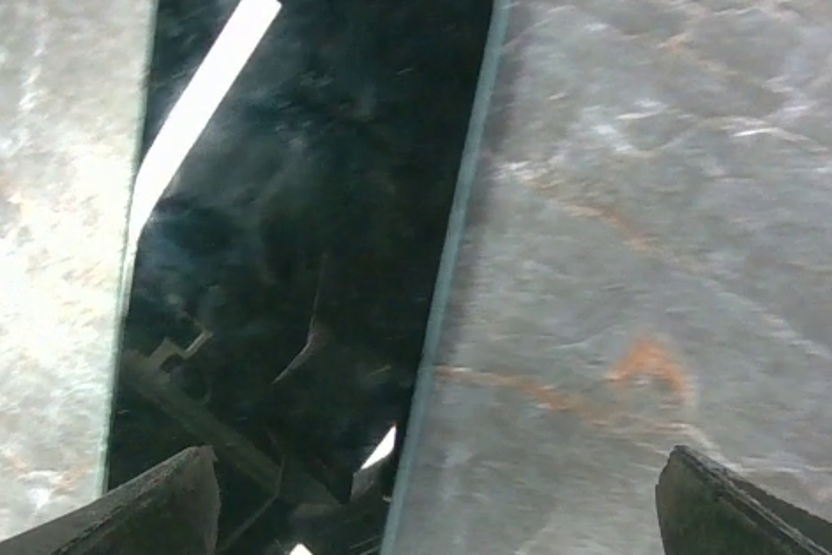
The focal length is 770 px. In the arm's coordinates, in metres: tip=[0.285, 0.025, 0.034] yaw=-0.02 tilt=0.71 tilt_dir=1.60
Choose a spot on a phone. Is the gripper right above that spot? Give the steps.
Phone: pixel (325, 46)
Where the gripper would land: (444, 425)
Error right in the picture ≈ -0.025 m
Error up in the picture ≈ 0.083 m
Picture right, in the arm's axes = (cos(yaw), sin(yaw)) = (cos(-0.02), sin(-0.02)) = (1.000, -0.020)
Picture up, in the arm's axes = (-sin(yaw), cos(yaw)) = (0.020, 1.000)
Move = error right * picture right + error up * picture up = -0.025 * (1.000, -0.020) + 0.083 * (0.020, 1.000) = (-0.023, 0.084) m
Target = tip + move = (0.285, 0.025) + (-0.023, 0.084) = (0.262, 0.109) m
Distance to move = sqrt((-0.023)^2 + 0.084^2) = 0.087 m
Lined up (within 0.02 m)? 0.087 >= 0.02, so no
